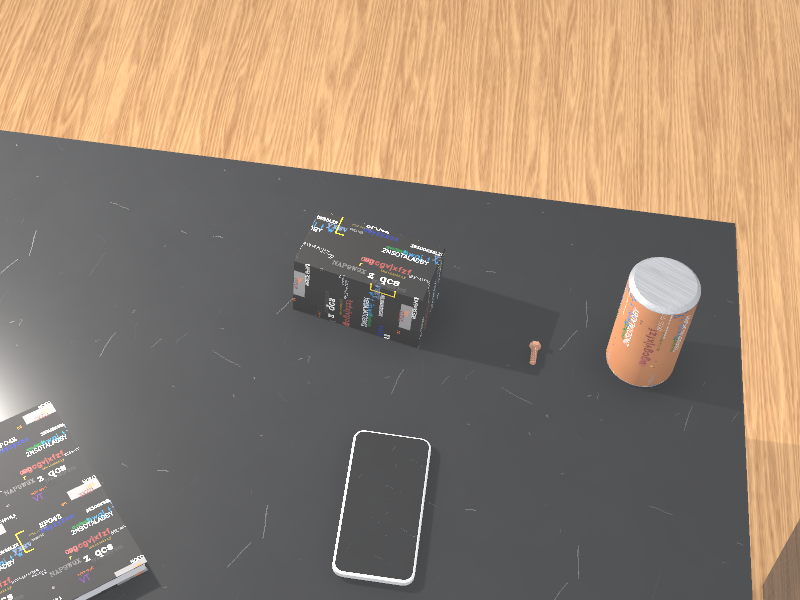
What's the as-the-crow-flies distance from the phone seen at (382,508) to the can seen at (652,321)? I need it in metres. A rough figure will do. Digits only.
0.3
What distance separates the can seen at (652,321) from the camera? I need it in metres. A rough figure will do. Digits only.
1.4
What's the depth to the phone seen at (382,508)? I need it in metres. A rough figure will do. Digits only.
1.3
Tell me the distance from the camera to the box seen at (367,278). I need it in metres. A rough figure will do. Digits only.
1.4
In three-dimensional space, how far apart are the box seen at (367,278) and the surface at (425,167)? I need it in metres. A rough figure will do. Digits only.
1.3
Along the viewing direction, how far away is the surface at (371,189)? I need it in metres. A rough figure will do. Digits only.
1.6
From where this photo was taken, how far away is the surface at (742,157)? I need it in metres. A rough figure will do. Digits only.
2.7
